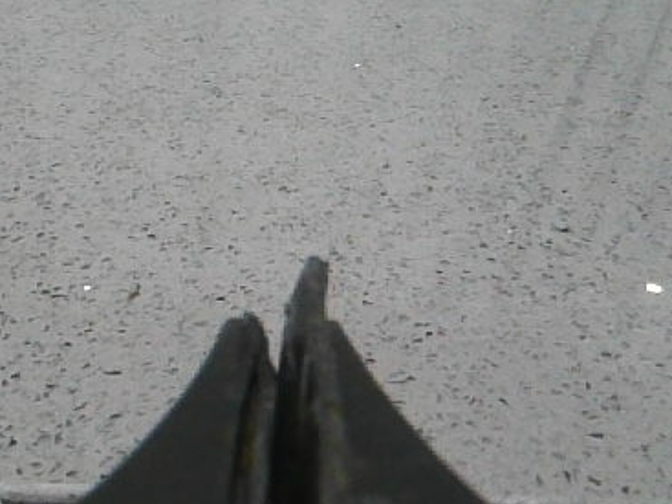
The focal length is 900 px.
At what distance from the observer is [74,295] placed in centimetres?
24.1

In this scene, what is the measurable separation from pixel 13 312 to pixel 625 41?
13.29 inches

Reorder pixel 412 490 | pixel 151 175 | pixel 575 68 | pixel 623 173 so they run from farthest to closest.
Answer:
pixel 575 68 → pixel 623 173 → pixel 151 175 → pixel 412 490

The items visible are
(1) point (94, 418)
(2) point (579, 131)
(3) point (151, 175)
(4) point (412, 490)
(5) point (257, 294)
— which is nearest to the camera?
(4) point (412, 490)

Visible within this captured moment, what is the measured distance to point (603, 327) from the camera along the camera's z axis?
24.9cm

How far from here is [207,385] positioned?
94mm

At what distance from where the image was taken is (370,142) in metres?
0.333

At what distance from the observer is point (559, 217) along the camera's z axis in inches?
11.66

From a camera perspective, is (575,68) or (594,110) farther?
(575,68)

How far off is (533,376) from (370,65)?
0.208 meters

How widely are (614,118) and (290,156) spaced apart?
0.140 m

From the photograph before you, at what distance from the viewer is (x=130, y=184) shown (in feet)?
0.964

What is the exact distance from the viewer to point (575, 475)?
0.665 ft

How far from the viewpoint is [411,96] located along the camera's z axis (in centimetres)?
37.2

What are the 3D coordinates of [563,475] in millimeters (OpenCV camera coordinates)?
(49, 48, 202)

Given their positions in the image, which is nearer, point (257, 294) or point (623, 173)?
point (257, 294)

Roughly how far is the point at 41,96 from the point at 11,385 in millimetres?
169

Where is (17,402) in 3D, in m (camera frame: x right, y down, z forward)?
(-0.073, 0.034, 0.207)

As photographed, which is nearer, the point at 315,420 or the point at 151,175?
the point at 315,420

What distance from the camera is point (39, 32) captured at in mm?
407

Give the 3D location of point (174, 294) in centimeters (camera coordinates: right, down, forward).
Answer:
(-4.4, 1.1, 24.5)

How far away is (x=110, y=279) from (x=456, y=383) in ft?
0.322

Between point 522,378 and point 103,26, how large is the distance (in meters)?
0.284
